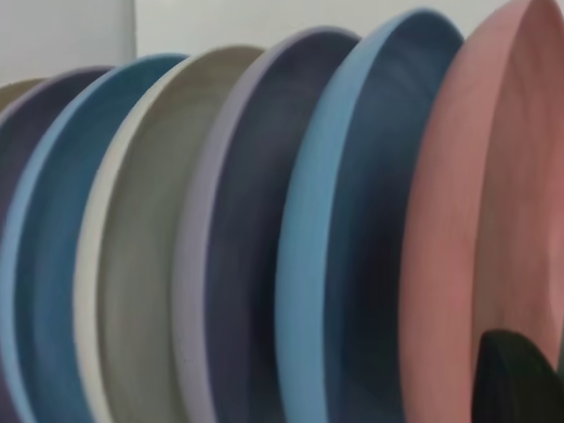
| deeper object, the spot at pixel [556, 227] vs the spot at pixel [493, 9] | the spot at pixel [493, 9] |
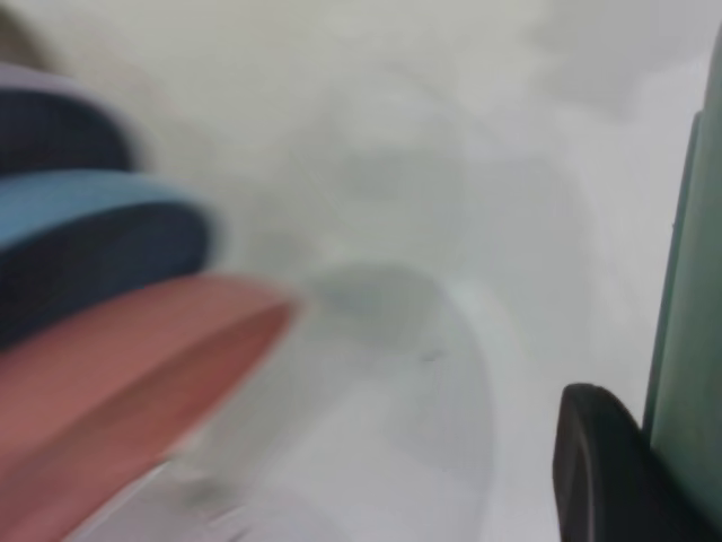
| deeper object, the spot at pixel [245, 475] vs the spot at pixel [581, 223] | the spot at pixel [581, 223] |
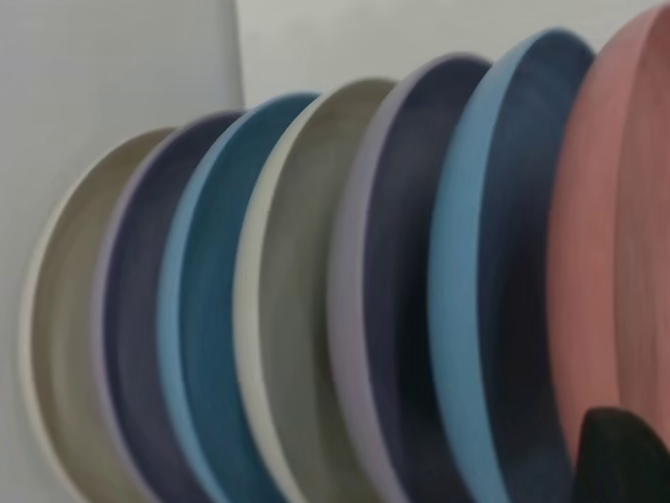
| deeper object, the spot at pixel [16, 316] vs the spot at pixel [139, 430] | the spot at pixel [16, 316] |
